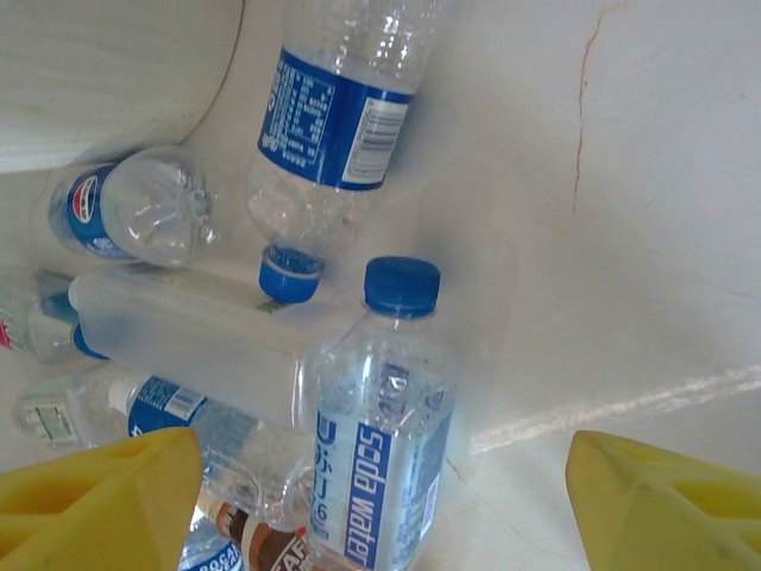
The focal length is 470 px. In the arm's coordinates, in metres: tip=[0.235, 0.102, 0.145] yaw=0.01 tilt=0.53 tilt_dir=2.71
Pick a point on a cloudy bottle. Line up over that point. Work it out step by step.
Cloudy bottle: at (192, 344)
Spot straight below the gripper: (524, 296)
Gap right in the image ≈ -0.157 m
Gap up in the image ≈ -0.034 m
Image right, in the arm's axes = (cos(yaw), sin(yaw)) = (cos(0.01), sin(0.01)) = (1.000, 0.010)
Image up, in the arm's axes = (-sin(yaw), cos(yaw)) = (-0.010, 1.000)
Move = gap right * image right + gap up * image up = -0.157 * (1.000, 0.010) + (-0.034) * (-0.010, 1.000) = (-0.157, -0.036) m
New position = tip + move = (0.235, 0.102) + (-0.157, -0.036) = (0.078, 0.066) m
Length of the move = sqrt((-0.157)^2 + (-0.036)^2) = 0.161 m
Lined up already (within 0.02 m)? 0.161 >= 0.02, so no
